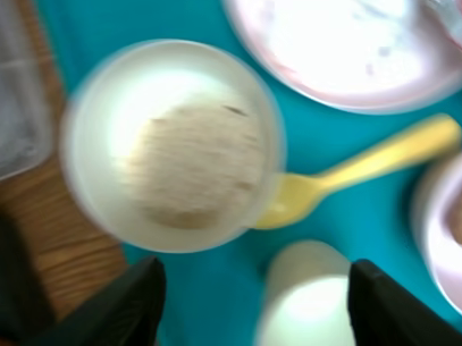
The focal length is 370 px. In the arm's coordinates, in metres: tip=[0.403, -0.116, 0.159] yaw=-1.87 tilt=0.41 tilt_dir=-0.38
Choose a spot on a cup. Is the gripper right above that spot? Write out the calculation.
Cup: pixel (308, 301)
Going straight down, the gripper lands at: (248, 186)
Offset right in the image ≈ 0.029 m
Offset up in the image ≈ -0.047 m
Image right, in the arm's axes = (cos(yaw), sin(yaw)) = (cos(-1.87), sin(-1.87)) = (-0.295, -0.956)
Image up, in the arm's axes = (-sin(yaw), cos(yaw)) = (0.956, -0.295)
Move = offset right × image right + offset up × image up = 0.029 × (-0.295, -0.956) + (-0.047) × (0.956, -0.295) = (-0.053, -0.014) m
Target = tip + move = (0.403, -0.116) + (-0.053, -0.014) = (0.350, -0.130) m
Length of the move = √((-0.053)² + (-0.014)²) = 0.055 m
Lined up (within 0.02 m)? 0.055 ≥ 0.02, so no
